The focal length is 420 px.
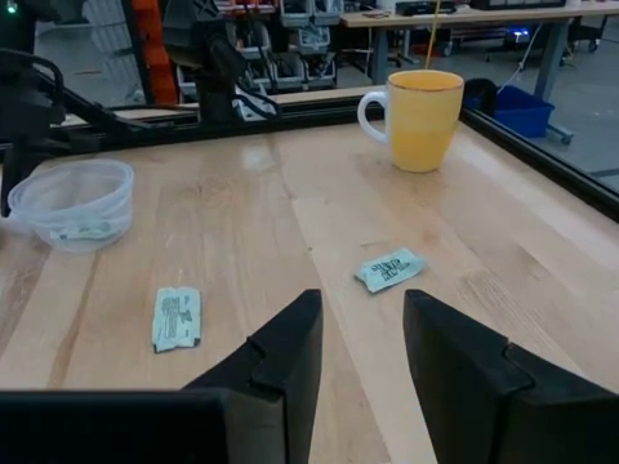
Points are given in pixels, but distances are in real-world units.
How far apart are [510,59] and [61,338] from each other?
4.26 meters

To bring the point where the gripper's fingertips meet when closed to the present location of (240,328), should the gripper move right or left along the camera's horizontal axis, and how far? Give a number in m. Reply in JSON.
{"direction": "left", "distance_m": 0.063}

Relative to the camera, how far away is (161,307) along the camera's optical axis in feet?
1.04

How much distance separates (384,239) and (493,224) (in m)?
0.11

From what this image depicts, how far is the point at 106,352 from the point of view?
11.31 inches

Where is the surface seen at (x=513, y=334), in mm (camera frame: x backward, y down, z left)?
(-285, 71, -143)

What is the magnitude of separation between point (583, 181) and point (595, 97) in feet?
11.38

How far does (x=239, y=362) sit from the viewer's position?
67mm

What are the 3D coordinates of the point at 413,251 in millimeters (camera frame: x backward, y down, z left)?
(-368, 18, -92)

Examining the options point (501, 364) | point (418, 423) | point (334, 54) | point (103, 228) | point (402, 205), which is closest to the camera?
point (501, 364)

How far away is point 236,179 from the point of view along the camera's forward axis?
1.625ft

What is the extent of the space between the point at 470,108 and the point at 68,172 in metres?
0.54

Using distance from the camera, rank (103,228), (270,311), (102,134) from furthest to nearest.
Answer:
(102,134) > (103,228) > (270,311)

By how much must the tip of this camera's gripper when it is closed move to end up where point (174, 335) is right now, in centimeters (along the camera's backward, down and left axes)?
(-18.6, 5.4, 10.8)

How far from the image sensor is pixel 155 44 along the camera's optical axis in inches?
87.83

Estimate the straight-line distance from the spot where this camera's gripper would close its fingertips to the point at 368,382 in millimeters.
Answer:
170

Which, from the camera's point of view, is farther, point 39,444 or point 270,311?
point 270,311

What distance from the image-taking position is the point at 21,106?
351 mm

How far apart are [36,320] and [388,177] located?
0.37m

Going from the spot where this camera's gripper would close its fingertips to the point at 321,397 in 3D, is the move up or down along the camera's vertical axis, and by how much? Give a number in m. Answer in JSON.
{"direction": "down", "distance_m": 0.081}

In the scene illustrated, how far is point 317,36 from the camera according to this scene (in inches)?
75.76

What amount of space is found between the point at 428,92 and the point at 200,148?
12.25 inches

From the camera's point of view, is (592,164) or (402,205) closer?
(402,205)

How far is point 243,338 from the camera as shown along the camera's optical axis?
0.29 metres

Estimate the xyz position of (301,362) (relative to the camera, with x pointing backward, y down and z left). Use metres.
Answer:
(-0.070, 0.022, 0.001)

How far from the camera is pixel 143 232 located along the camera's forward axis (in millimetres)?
410

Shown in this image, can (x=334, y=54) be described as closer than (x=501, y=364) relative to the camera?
No
